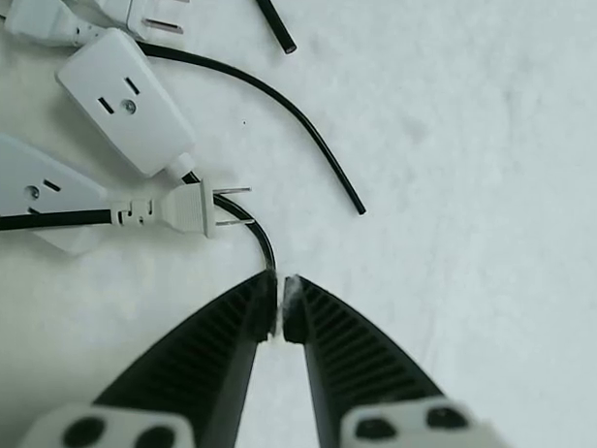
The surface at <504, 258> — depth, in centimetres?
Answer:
20.1 centimetres
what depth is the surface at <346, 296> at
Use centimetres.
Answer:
19.7 centimetres
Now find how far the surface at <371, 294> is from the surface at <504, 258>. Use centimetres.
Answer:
6.4 centimetres
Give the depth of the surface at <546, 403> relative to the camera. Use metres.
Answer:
0.208 metres
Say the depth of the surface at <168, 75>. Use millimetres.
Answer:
183 millimetres
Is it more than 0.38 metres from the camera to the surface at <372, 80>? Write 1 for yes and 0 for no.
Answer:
0
